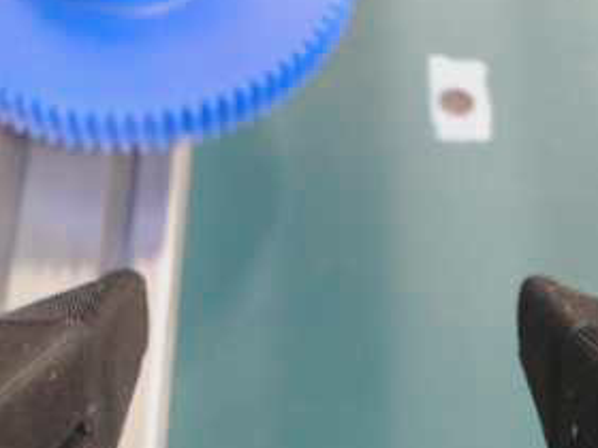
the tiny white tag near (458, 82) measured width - 1.9 cm
